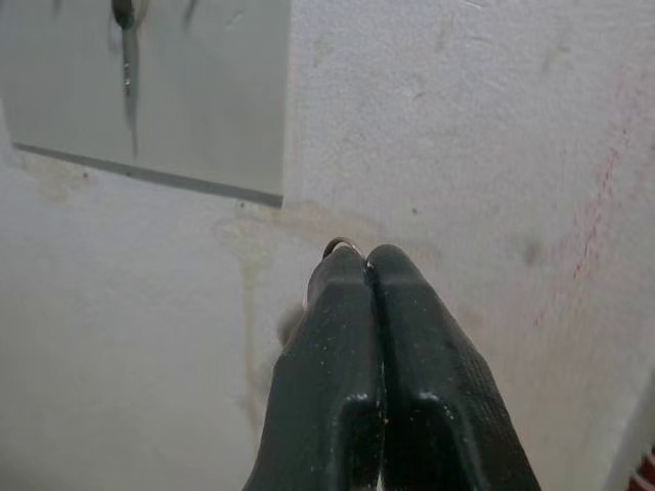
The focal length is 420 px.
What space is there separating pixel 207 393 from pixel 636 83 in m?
0.41

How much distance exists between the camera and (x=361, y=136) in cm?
26.0

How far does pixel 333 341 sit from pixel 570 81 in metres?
0.22

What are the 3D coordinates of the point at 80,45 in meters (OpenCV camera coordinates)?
(-0.181, -0.143, 0.307)

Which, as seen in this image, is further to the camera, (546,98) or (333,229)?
(333,229)

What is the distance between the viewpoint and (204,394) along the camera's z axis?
408mm

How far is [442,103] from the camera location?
9.33 inches

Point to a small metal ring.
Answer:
[331,247]

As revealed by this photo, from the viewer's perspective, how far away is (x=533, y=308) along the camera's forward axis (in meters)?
0.26

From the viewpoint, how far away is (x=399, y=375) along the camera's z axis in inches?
2.37

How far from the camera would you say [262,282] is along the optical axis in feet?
1.08

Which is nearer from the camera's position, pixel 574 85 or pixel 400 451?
pixel 400 451

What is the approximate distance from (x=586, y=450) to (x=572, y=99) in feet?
0.75

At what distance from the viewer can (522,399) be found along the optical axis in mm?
283

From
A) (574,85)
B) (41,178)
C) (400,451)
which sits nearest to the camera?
(400,451)

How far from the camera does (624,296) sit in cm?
23.7

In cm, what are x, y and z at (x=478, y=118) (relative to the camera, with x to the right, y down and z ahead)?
(8.6, -6.8, 23.3)

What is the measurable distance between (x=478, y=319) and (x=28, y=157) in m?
0.41
